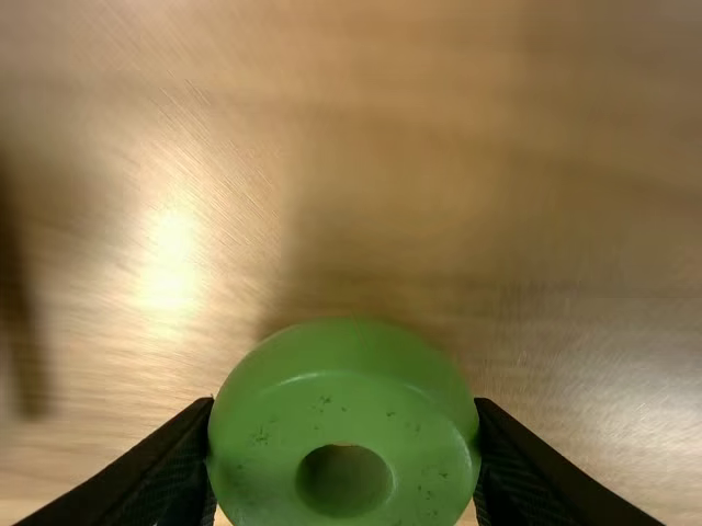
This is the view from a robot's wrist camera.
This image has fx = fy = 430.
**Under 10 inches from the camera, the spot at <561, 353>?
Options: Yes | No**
Yes

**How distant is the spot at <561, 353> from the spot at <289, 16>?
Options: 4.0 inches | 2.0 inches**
4.0 inches

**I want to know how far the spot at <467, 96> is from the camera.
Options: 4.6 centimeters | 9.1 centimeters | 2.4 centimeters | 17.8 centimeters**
9.1 centimeters

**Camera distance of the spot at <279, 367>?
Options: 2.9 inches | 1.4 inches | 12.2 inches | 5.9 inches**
2.9 inches

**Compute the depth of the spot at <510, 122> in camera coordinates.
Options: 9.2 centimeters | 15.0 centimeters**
9.2 centimeters

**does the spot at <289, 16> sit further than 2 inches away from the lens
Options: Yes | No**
Yes

